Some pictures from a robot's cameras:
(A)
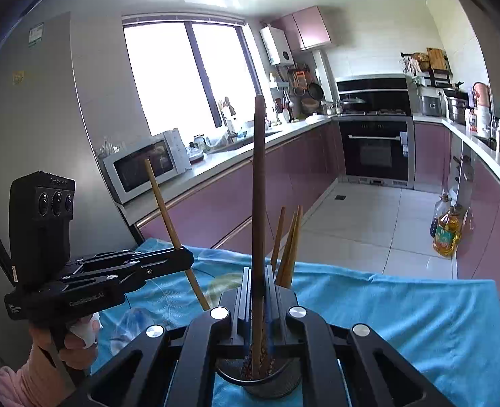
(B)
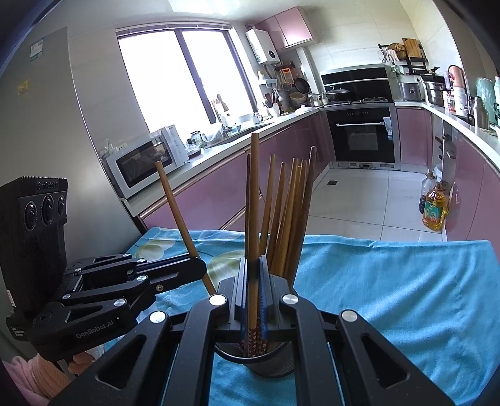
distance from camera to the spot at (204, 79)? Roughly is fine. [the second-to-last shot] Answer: 164 cm
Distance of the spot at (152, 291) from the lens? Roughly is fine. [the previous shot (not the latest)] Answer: 41 cm
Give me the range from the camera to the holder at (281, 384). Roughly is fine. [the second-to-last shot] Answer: 16 cm
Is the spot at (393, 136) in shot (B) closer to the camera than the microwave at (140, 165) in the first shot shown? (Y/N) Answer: N
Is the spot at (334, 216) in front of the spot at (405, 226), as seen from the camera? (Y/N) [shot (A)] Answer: N
